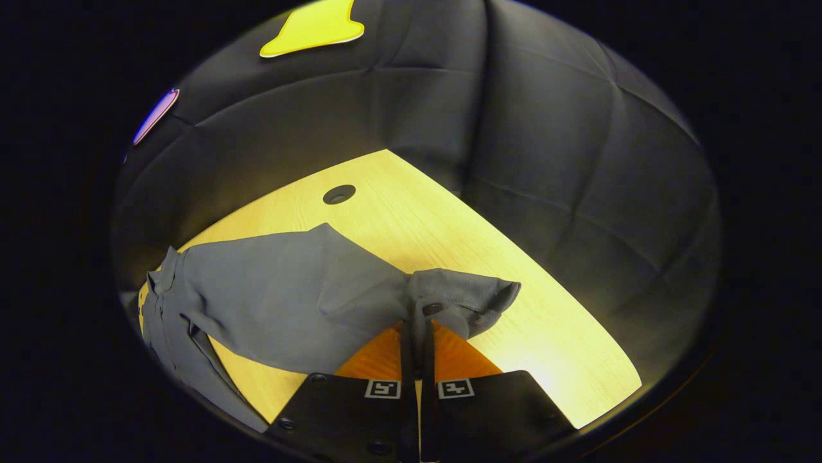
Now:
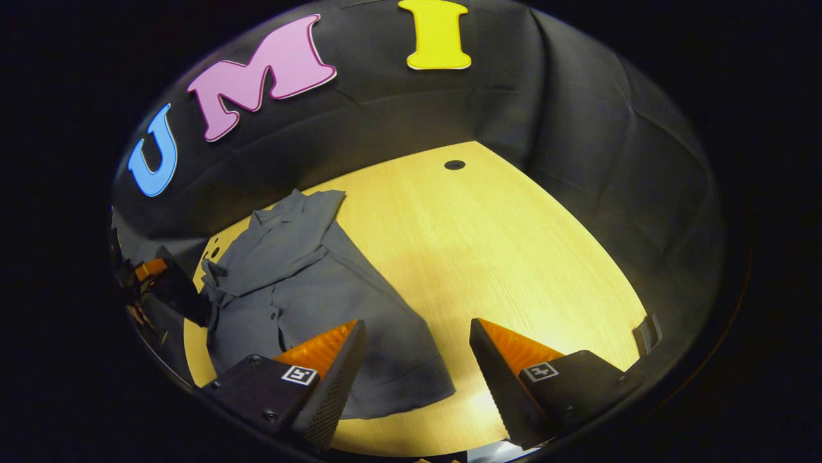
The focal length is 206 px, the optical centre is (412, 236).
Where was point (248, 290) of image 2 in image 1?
out of view
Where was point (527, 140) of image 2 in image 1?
[463, 138]
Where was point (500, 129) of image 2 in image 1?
[421, 127]
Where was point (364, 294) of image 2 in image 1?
out of view
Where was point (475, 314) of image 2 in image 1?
out of view
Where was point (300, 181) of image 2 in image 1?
[176, 234]
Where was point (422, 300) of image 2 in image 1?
out of view
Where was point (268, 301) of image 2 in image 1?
out of view
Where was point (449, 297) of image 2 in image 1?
out of view
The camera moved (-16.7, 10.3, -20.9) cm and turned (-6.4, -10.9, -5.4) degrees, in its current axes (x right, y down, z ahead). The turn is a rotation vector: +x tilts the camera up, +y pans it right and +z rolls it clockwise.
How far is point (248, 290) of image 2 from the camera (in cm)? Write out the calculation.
Match in image 1: out of view, so can't triangulate
Depth by eye ≈ 32.9 cm
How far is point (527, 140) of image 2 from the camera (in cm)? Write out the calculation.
Match in image 1: (463, 138)
Lens distortion: too large to triangulate
Depth by eye ≈ 53.7 cm
